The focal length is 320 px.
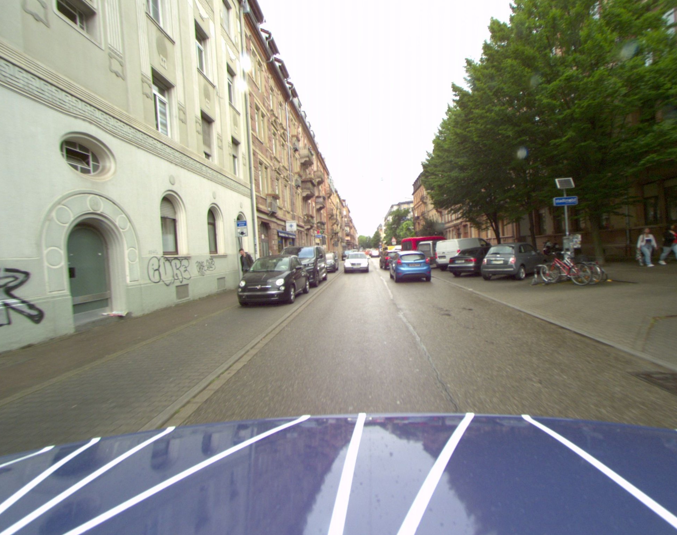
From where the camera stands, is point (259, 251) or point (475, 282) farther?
point (259, 251)

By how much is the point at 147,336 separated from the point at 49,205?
322cm

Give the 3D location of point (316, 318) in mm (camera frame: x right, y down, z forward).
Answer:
(-519, 1266, 8163)

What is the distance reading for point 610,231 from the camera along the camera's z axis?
16269 millimetres

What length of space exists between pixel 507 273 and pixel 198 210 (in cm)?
1205

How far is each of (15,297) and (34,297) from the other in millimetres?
299

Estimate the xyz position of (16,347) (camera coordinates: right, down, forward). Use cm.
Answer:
(-553, 136, 605)

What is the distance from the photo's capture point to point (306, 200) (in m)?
35.2

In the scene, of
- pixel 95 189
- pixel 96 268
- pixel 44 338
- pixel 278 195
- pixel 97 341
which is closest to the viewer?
pixel 44 338

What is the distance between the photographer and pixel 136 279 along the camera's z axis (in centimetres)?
909

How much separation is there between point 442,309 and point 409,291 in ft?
12.0

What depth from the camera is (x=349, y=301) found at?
10.5m

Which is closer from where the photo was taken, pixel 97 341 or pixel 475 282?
pixel 97 341

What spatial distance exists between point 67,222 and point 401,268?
11017 mm

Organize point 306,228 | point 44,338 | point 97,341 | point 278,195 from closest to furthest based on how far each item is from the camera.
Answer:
point 44,338
point 97,341
point 278,195
point 306,228

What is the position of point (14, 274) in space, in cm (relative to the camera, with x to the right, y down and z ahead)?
(-566, 11, 611)

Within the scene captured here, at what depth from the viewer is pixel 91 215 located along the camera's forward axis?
774cm

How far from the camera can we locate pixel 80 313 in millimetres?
7668

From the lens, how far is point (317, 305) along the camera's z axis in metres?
10.2

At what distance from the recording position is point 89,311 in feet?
26.2

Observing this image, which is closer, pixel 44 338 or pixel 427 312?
pixel 44 338

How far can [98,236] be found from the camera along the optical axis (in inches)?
323

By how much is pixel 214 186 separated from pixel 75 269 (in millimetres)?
7037
